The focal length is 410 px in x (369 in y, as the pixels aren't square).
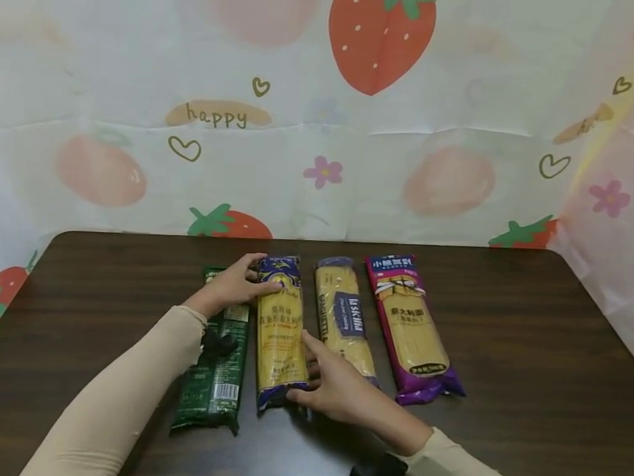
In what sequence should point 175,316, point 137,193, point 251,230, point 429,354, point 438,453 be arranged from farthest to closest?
1. point 251,230
2. point 137,193
3. point 429,354
4. point 175,316
5. point 438,453

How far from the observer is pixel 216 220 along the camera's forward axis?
2.600 feet

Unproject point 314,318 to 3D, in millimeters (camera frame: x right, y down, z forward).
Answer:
(-5, 151, 711)

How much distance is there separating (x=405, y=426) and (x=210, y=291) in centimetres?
31.2

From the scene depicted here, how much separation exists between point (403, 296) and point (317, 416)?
256 millimetres

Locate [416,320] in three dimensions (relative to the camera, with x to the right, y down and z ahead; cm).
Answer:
(15.6, 14.6, 67.4)

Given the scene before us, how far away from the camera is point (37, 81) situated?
1.874 ft

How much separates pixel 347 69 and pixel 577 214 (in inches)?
21.58

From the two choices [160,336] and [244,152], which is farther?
[244,152]

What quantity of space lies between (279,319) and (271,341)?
0.04m

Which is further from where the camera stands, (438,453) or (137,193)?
(137,193)

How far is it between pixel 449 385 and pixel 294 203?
416mm

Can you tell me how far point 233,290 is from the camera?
0.61 meters

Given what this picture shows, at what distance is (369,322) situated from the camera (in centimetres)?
70.9

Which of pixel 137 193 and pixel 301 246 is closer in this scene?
pixel 137 193

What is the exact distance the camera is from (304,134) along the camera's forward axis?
2.197ft

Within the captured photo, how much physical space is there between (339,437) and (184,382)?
0.22 m

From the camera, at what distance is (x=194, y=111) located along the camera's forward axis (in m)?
0.61

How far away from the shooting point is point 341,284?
71.5 centimetres

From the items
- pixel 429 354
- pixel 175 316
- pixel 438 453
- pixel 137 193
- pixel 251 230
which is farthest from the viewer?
pixel 251 230

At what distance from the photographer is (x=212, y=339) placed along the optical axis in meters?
0.56

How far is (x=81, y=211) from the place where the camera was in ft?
2.49

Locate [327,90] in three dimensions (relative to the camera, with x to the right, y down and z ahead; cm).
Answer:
(1.4, -24.1, 60.9)
